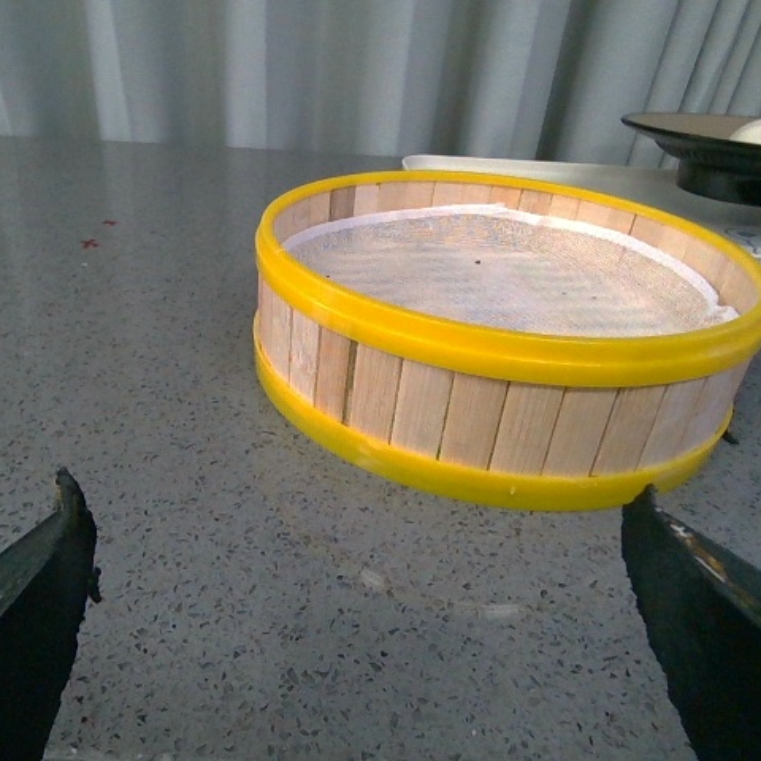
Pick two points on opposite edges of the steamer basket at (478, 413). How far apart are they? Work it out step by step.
True span ~ 18.1 cm
Opposite edges: (258, 303), (741, 377)
Span in pixels = sqrt((741 - 258)**2 + (377 - 303)**2) = 489 px
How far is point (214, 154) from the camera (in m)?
0.704
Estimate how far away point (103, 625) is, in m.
0.175
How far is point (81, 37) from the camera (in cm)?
67.8
